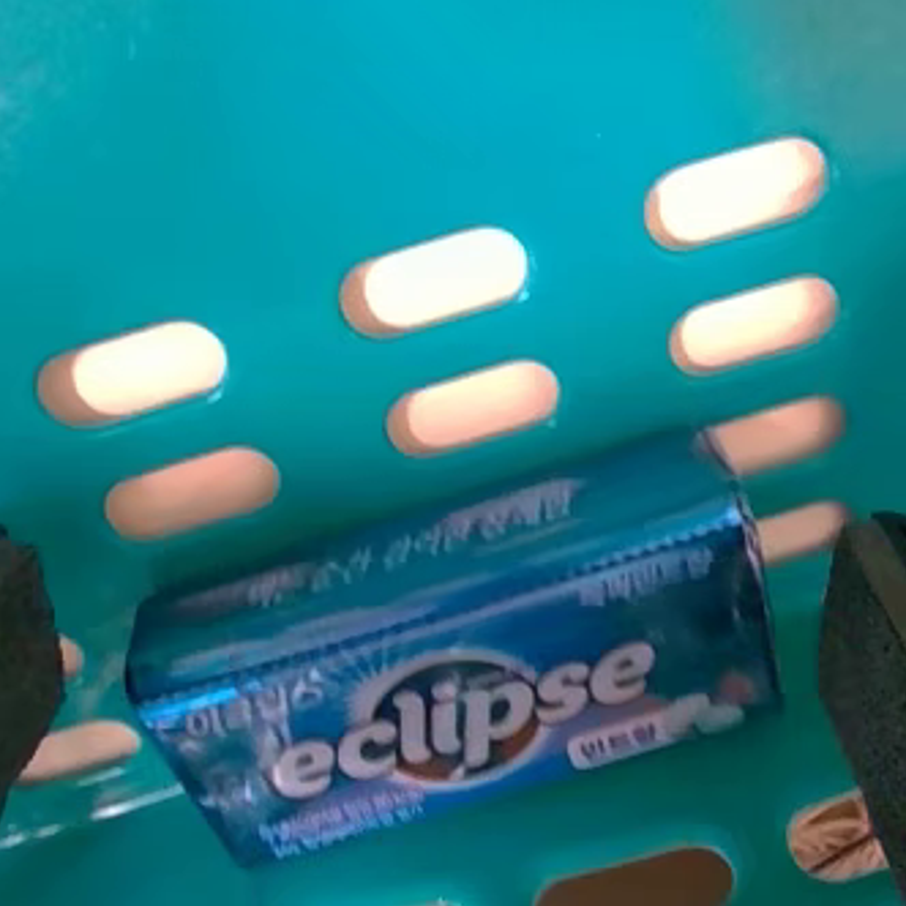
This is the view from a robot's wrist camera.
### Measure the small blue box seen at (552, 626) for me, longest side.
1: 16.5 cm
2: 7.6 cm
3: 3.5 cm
2: 7.6 cm

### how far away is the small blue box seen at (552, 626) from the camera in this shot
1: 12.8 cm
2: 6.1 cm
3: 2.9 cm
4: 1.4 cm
1: 12.8 cm

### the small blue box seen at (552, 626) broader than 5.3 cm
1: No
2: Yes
1: No

